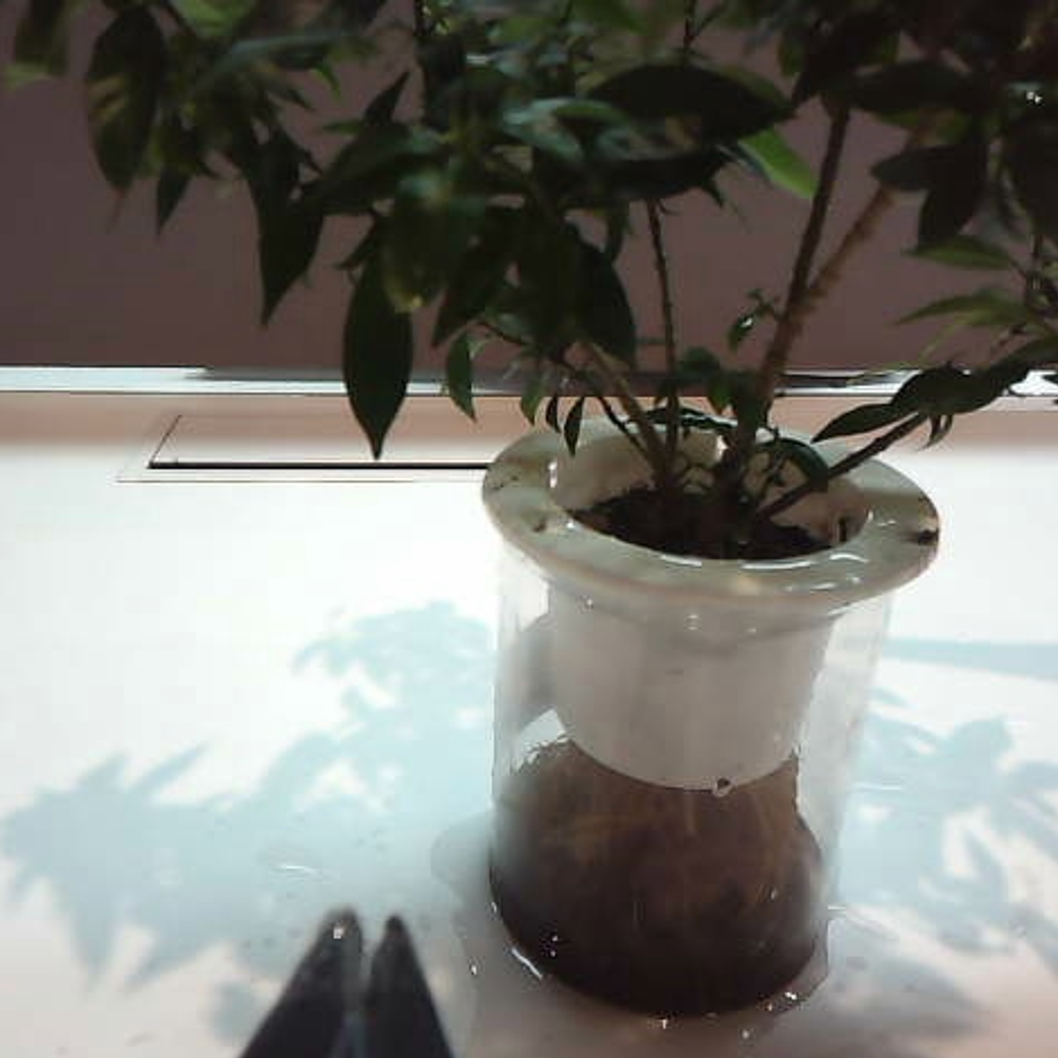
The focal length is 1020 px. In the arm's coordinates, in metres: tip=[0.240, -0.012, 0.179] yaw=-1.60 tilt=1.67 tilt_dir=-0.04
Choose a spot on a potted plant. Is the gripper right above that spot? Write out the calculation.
Potted plant: pixel (621, 799)
Going straight down, the gripper lands: below the picture
Offset right in the picture: about 0.049 m
Offset up in the picture: about 0.145 m
Picture right, in the arm's axes = (cos(yaw), sin(yaw)) = (cos(-1.60), sin(-1.60)) = (-0.029, -1.000)
Picture up, in the arm's axes = (-sin(yaw), cos(yaw)) = (1.000, -0.029)
Move = offset right * picture right + offset up * picture up = 0.049 * (-0.029, -1.000) + 0.145 * (1.000, -0.029) = (0.144, -0.053) m
Target = tip + move = (0.240, -0.012) + (0.144, -0.053) = (0.384, -0.065) m
Distance to move = sqrt(0.144^2 + (-0.053)^2) = 0.153 m
Lined up (within 0.02 m)? 0.153 >= 0.02, so no
